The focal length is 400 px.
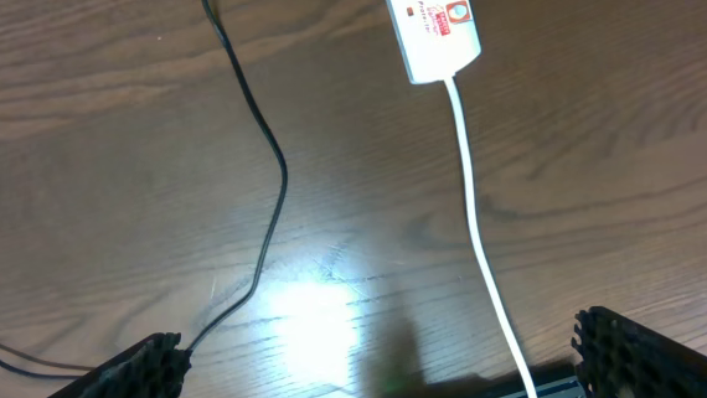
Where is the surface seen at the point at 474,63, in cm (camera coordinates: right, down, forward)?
(11.1, -12.4, 36.7)

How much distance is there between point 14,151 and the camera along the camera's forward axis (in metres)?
0.377

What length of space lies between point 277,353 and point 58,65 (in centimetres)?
33.9

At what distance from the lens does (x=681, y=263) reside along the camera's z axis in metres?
0.405

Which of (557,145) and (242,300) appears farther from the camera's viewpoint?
(242,300)

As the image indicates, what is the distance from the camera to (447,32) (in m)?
0.338

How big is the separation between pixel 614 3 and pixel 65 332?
2.029ft

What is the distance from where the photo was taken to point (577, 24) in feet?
1.189

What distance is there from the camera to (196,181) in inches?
15.10

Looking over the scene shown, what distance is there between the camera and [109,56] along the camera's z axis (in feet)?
1.189

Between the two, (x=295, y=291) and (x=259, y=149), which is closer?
(x=259, y=149)

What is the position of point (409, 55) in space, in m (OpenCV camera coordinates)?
(0.048, -0.122, 0.342)

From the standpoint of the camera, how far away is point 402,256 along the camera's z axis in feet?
1.311

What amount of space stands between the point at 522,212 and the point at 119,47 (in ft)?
1.324

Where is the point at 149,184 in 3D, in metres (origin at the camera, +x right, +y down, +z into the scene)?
(-0.193, -0.014, 0.384)

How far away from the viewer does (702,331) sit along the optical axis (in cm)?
41.9

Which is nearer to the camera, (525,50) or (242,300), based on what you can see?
(525,50)

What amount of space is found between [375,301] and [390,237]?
0.069 metres

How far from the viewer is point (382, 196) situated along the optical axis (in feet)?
1.275

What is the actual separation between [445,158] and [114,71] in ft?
1.022

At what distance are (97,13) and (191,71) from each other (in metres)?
0.091
